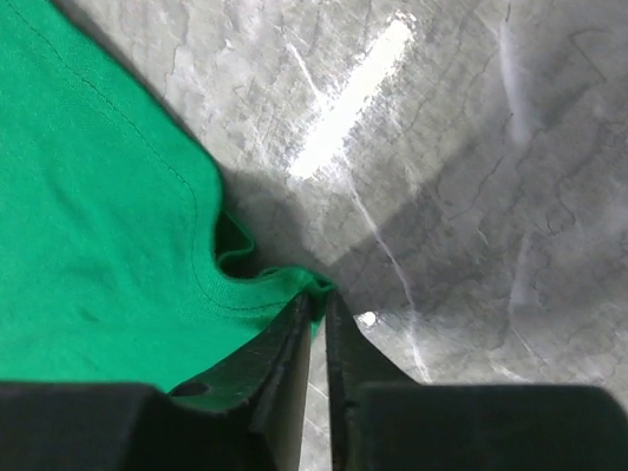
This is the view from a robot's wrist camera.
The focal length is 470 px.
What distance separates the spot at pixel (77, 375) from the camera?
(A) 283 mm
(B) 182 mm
A
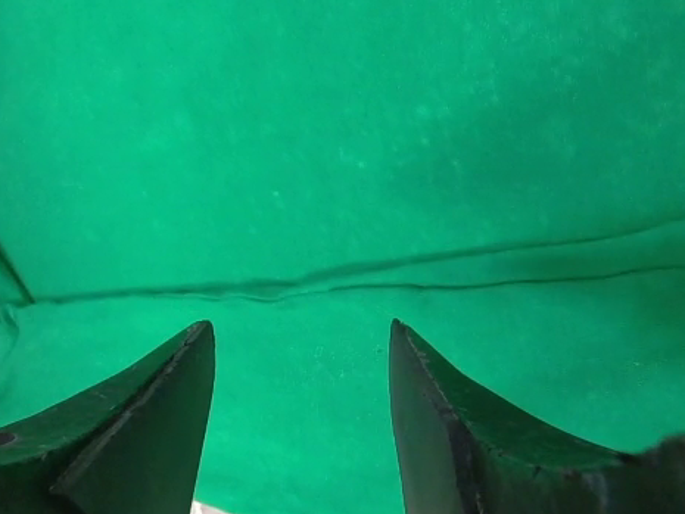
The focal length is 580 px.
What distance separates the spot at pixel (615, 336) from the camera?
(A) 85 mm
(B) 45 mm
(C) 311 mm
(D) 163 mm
D
